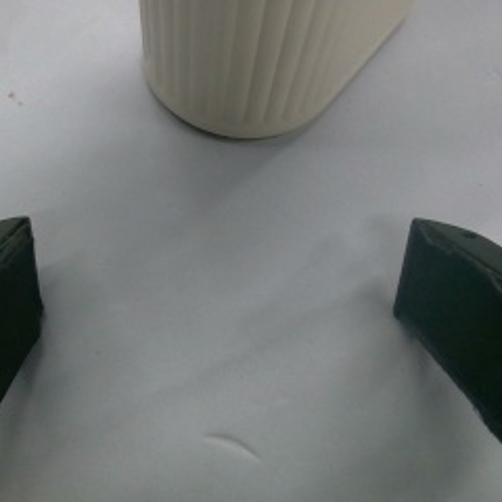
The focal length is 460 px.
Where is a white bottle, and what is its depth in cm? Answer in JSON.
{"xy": [254, 61], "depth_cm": 9.8}
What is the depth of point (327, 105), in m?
0.13
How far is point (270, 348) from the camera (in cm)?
10.0
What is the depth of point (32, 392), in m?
0.10
